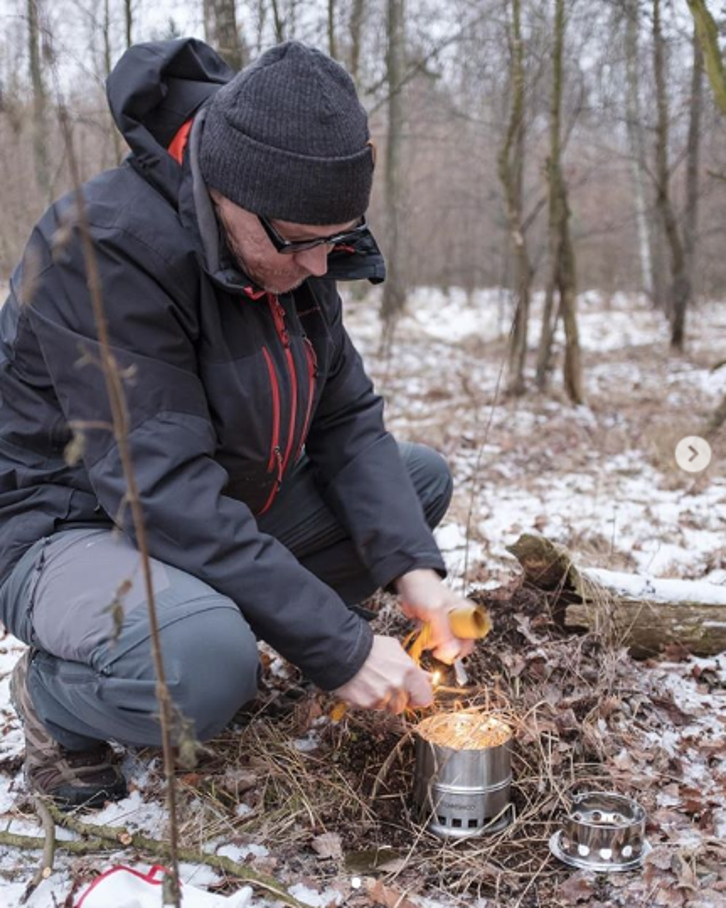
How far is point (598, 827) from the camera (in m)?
2.131
